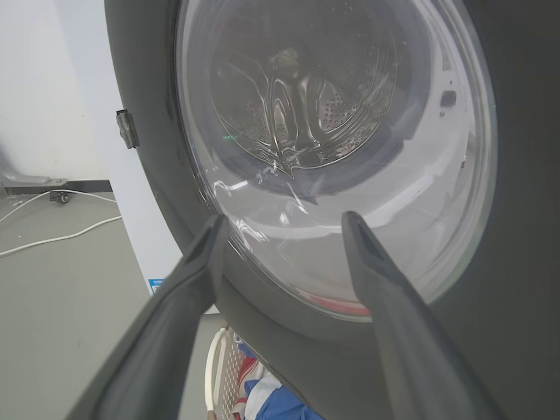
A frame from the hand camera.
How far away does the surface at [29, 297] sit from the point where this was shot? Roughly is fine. 72 centimeters
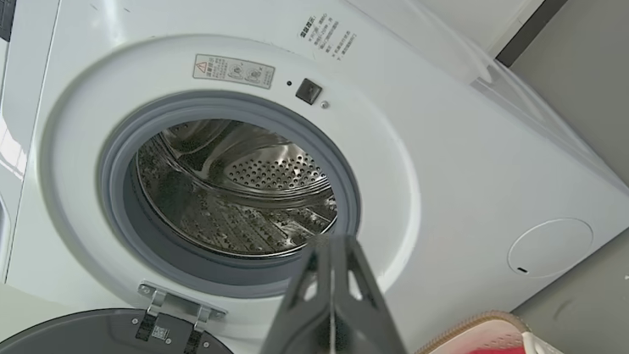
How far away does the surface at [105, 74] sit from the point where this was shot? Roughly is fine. 45 centimeters
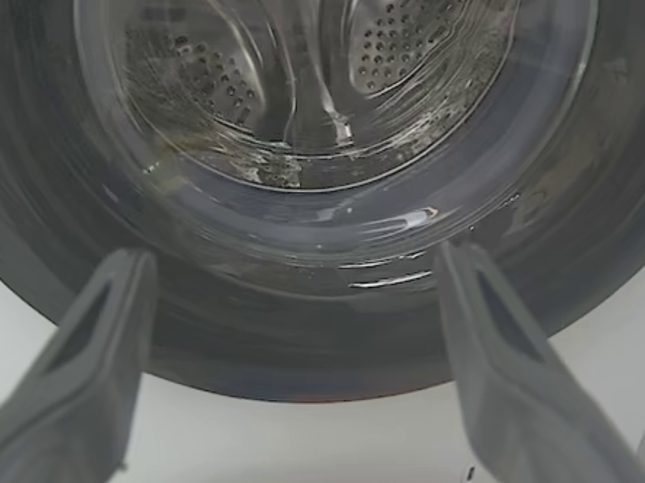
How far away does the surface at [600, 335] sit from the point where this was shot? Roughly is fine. 57 centimeters
